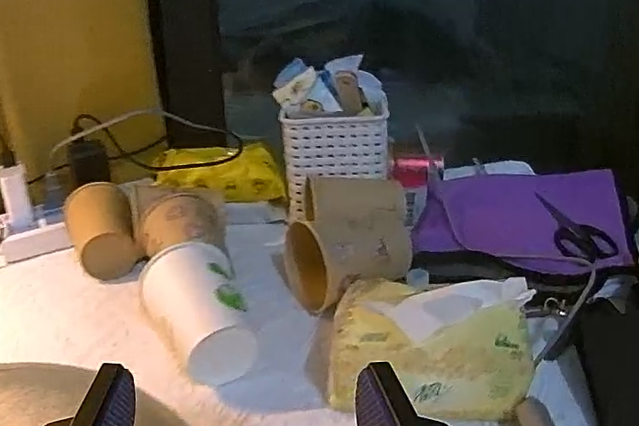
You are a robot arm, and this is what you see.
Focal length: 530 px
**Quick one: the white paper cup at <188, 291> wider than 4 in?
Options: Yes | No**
No

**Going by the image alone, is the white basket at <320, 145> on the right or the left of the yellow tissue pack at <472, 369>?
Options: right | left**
left

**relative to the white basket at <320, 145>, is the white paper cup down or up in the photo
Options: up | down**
down

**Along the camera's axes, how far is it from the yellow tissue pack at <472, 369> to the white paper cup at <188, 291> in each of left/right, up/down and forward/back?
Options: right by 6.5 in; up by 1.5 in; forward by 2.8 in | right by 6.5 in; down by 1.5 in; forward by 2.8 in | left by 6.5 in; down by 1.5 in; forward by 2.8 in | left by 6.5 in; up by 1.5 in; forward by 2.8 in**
left by 6.5 in; up by 1.5 in; forward by 2.8 in

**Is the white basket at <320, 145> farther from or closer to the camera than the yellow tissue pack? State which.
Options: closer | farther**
farther

